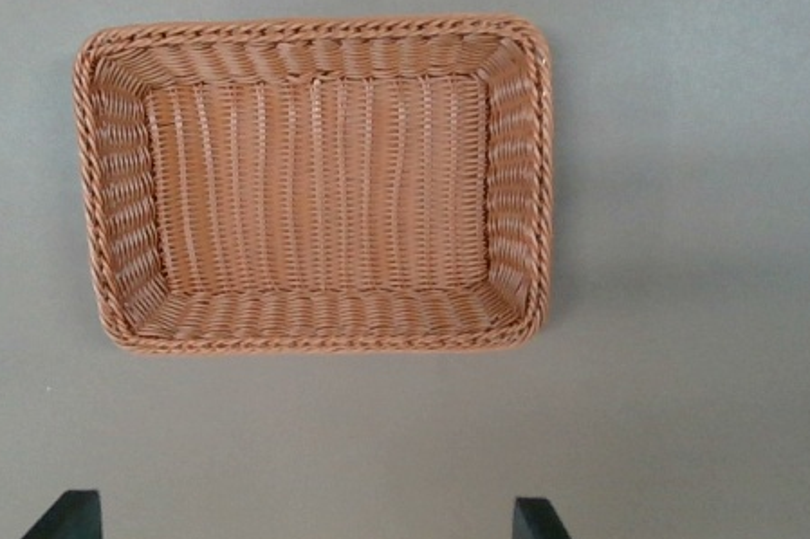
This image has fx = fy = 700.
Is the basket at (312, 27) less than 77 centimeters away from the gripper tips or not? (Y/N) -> Y
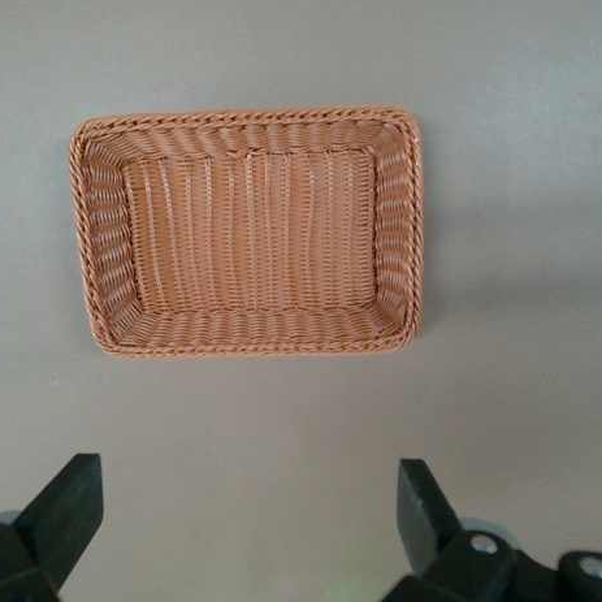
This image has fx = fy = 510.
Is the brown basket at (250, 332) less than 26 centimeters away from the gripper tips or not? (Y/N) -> N
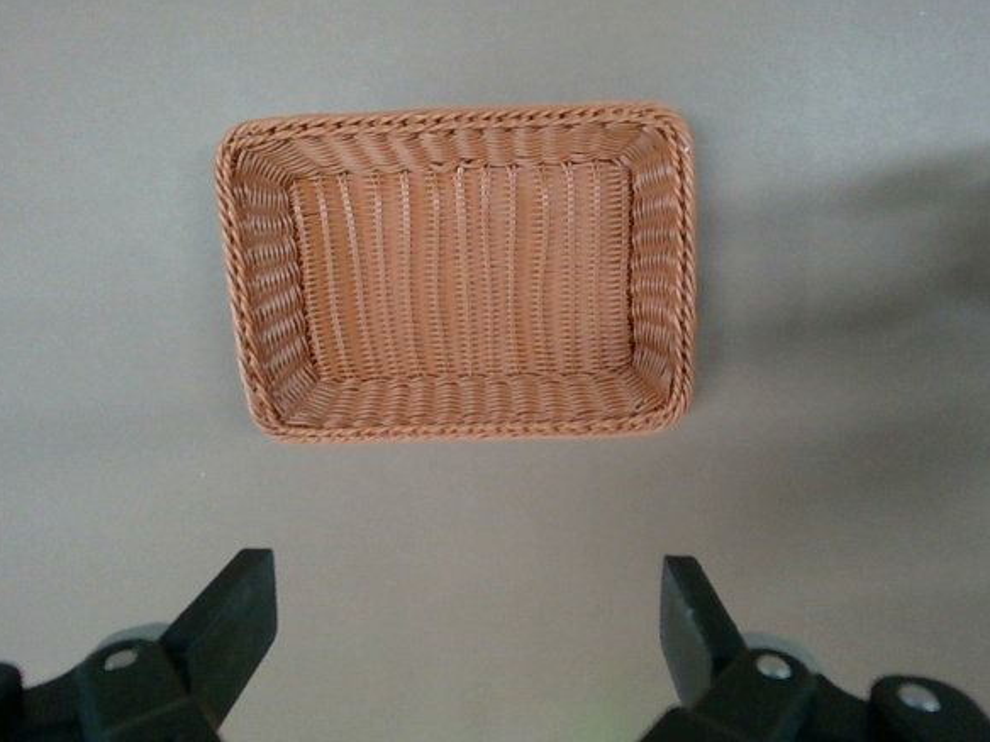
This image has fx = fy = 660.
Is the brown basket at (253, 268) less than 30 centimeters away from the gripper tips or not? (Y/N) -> N
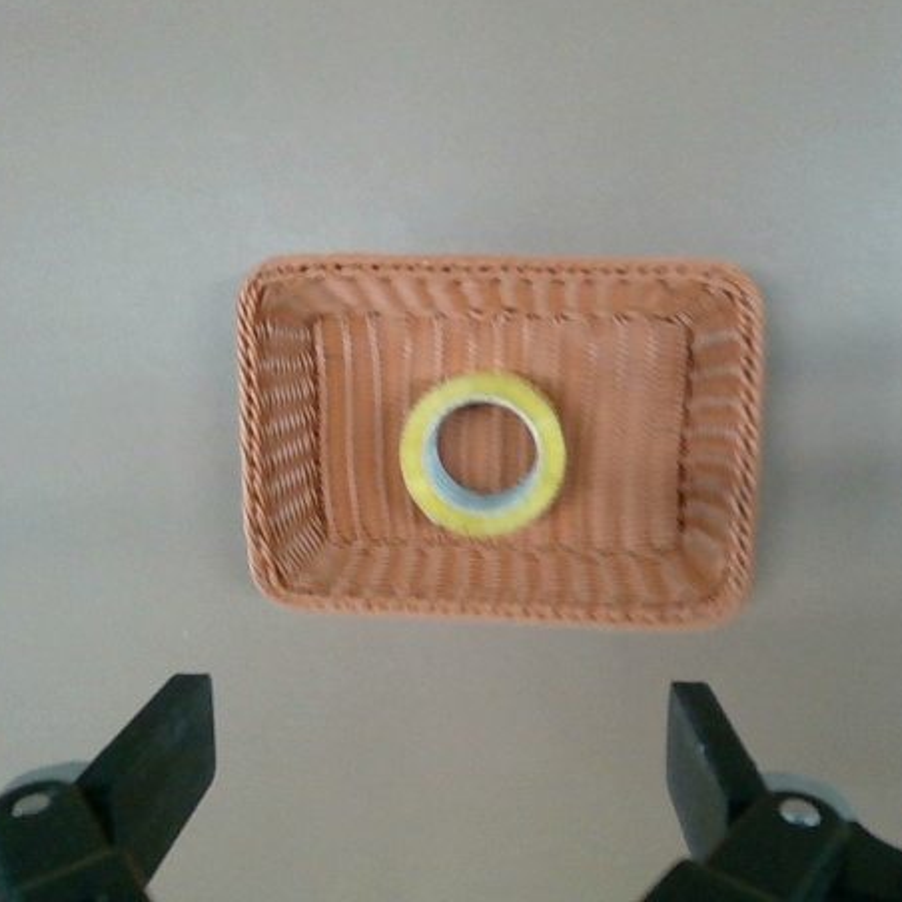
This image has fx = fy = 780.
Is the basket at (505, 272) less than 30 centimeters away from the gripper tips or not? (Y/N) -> N
